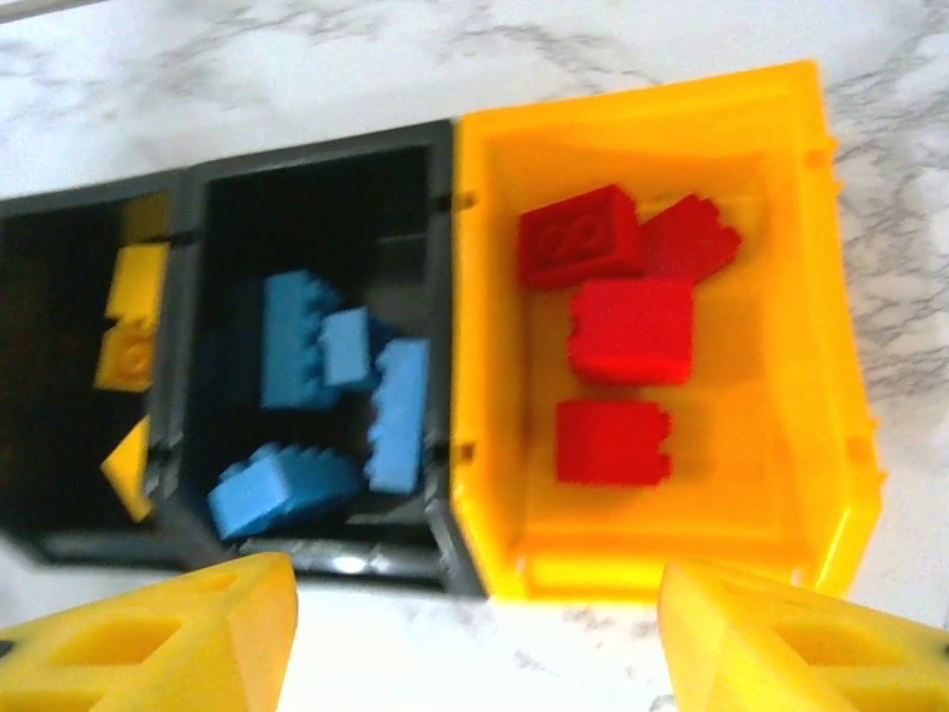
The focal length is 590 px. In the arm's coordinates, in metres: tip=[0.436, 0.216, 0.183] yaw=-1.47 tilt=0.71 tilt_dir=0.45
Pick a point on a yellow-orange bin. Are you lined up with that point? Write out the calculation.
Yellow-orange bin: at (786, 297)
Spot straight below the gripper: (582, 535)
Error right in the picture: about 0.076 m
Error up in the picture: about 0.082 m
Picture right, in the arm's axes = (cos(yaw), sin(yaw)) = (cos(-1.47), sin(-1.47)) = (0.101, -0.995)
Picture up, in the arm's axes = (-sin(yaw), cos(yaw)) = (0.995, 0.101)
Move = error right * picture right + error up * picture up = 0.076 * (0.101, -0.995) + 0.082 * (0.995, 0.101) = (0.089, -0.067) m
Target = tip + move = (0.436, 0.216) + (0.089, -0.067) = (0.525, 0.149) m
Distance to move = sqrt(0.089^2 + (-0.067)^2) = 0.111 m
Lined up (within 0.02 m)? 0.111 >= 0.02, so no
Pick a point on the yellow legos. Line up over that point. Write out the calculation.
Yellow legos: at (131, 281)
Spot straight below the gripper: (582, 535)
Error right in the picture: about -0.230 m
Error up in the picture: about 0.123 m
Picture right, in the arm's axes = (cos(yaw), sin(yaw)) = (cos(-1.47), sin(-1.47)) = (0.101, -0.995)
Picture up, in the arm's axes = (-sin(yaw), cos(yaw)) = (0.995, 0.101)
Move = error right * picture right + error up * picture up = -0.230 * (0.101, -0.995) + 0.123 * (0.995, 0.101) = (0.099, 0.241) m
Target = tip + move = (0.436, 0.216) + (0.099, 0.241) = (0.535, 0.457) m
Distance to move = sqrt(0.099^2 + 0.241^2) = 0.261 m
Already lined up (within 0.02 m)? 0.261 >= 0.02, so no
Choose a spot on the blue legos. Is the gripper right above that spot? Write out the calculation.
Blue legos: at (297, 341)
Spot straight below the gripper: (582, 535)
Error right in the picture: about -0.127 m
Error up in the picture: about 0.083 m
Picture right, in the arm's axes = (cos(yaw), sin(yaw)) = (cos(-1.47), sin(-1.47)) = (0.101, -0.995)
Picture up, in the arm's axes = (-sin(yaw), cos(yaw)) = (0.995, 0.101)
Move = error right * picture right + error up * picture up = -0.127 * (0.101, -0.995) + 0.083 * (0.995, 0.101) = (0.070, 0.135) m
Target = tip + move = (0.436, 0.216) + (0.070, 0.135) = (0.506, 0.351) m
Distance to move = sqrt(0.070^2 + 0.135^2) = 0.152 m
Lined up (within 0.02 m)? 0.152 >= 0.02, so no
